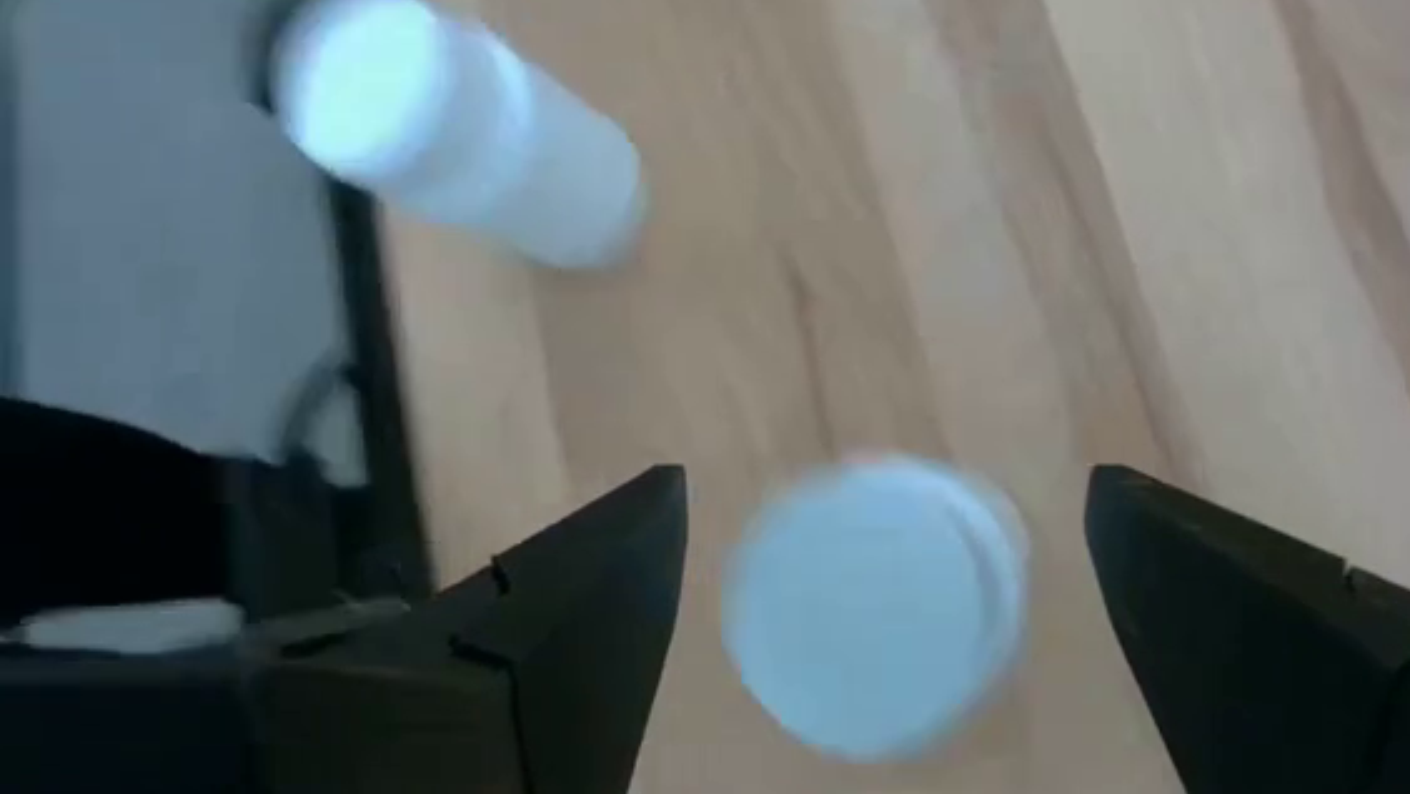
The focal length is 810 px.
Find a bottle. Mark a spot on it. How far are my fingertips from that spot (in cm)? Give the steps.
Where the fingertips would meet: at (882, 497), depth ≈ 10.9 cm
Bottle: at (414, 106), depth ≈ 13.9 cm
Ahead = object depth - fingertip depth = 13.9 - 10.9 = 3.0 cm
Right of the fingertips ≈ -7.8 cm
Down from the fingertips ≈ -6.2 cm
Total distance = √(ahead² + right² + down²) = √(3.0² + (-7.8)² + (-6.2)²) = 10.4 cm
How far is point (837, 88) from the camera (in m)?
0.192
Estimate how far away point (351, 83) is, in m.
0.142
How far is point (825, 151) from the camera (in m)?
0.191
